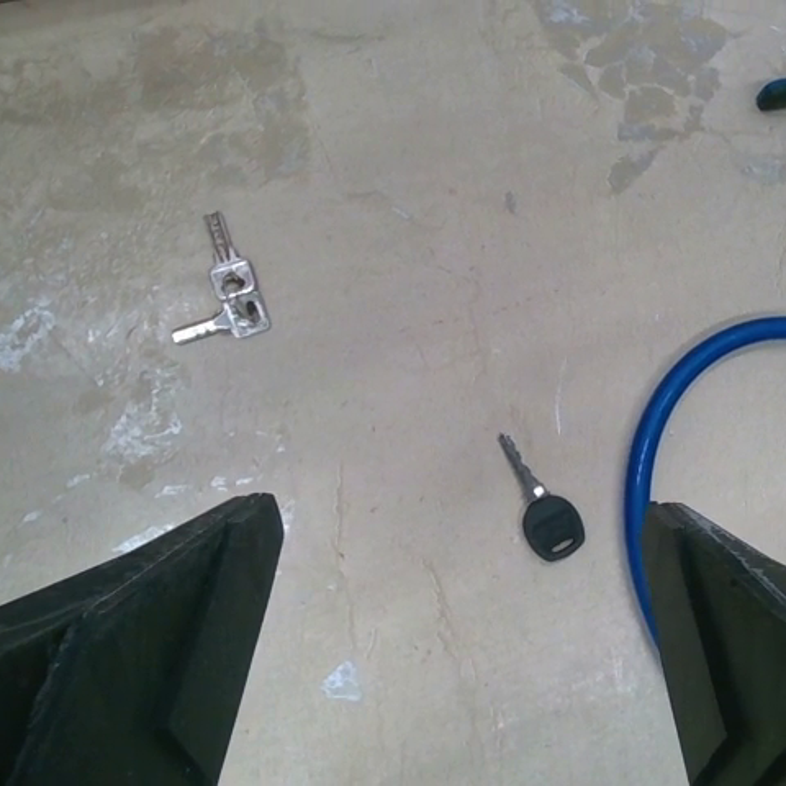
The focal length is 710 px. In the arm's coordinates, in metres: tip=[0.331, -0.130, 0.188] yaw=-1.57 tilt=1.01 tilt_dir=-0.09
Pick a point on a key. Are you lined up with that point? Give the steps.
Key: at (542, 510)
Where the gripper would land if lowered vertically: (413, 512)
Error right in the image ≈ 0.059 m
Error up in the image ≈ 0.002 m
Image right, in the arm's axes = (cos(yaw), sin(yaw)) = (cos(-1.57), sin(-1.57)) = (0.001, -1.000)
Image up, in the arm's axes = (-sin(yaw), cos(yaw)) = (1.000, 0.001)
Move = error right × image right + error up × image up = 0.059 × (0.001, -1.000) + 0.002 × (1.000, 0.001) = (0.002, -0.059) m
Goal = tip + move = (0.331, -0.130) + (0.002, -0.059) = (0.333, -0.189) m
Length of the move = √(0.002² + (-0.059)²) = 0.059 m
Lined up (within 0.02 m)? 0.059 ≥ 0.02, so no
